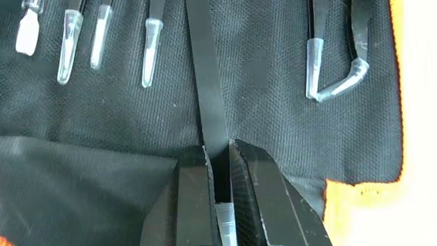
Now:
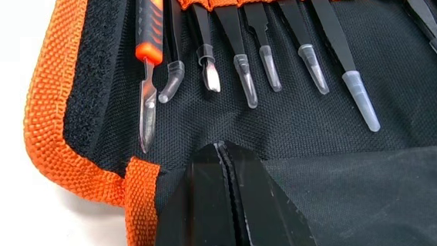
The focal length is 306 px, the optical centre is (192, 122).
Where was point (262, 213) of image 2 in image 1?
on the gripper
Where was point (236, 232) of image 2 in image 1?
on the gripper
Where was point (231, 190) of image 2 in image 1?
on the gripper
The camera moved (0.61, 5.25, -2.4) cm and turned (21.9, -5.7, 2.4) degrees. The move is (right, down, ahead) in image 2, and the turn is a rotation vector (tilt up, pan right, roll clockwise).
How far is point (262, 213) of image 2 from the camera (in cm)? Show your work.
Match in image 1: it moves with the camera, so can't triangulate
Depth by eye ≈ 6.3 cm
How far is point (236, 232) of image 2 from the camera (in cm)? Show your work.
Match in image 1: it moves with the camera, so can't triangulate
Depth by eye ≈ 6.0 cm
